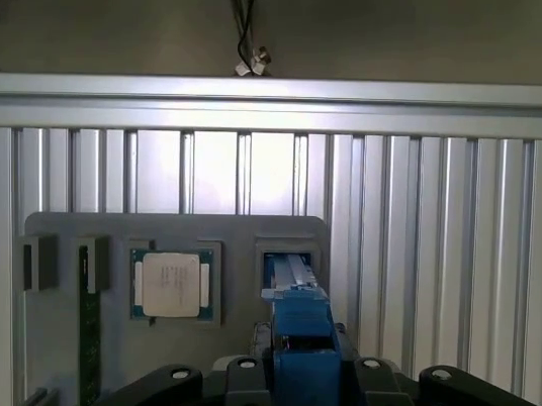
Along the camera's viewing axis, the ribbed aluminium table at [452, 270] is 0.28 meters out.
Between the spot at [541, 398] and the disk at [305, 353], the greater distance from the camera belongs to the spot at [541, 398].
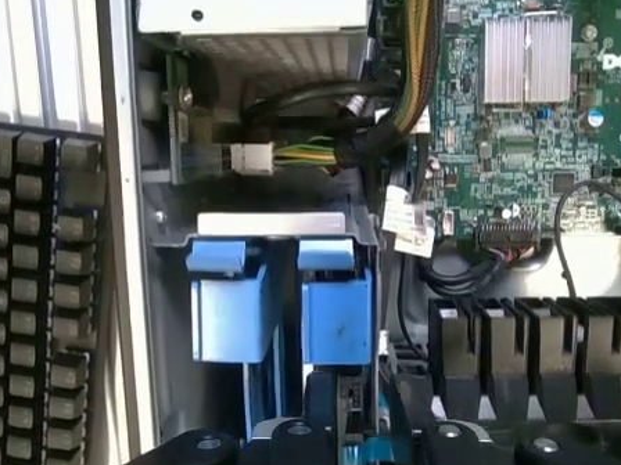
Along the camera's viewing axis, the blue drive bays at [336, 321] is 0.17 meters out.
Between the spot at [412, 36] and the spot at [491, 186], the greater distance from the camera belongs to the spot at [491, 186].
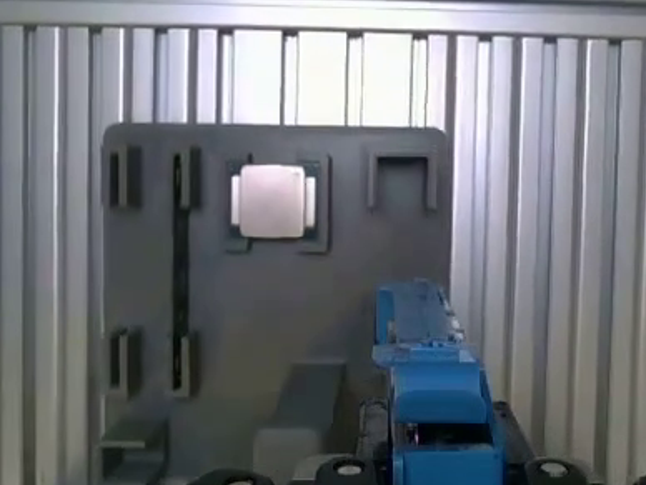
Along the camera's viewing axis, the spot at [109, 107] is 0.41 meters out.
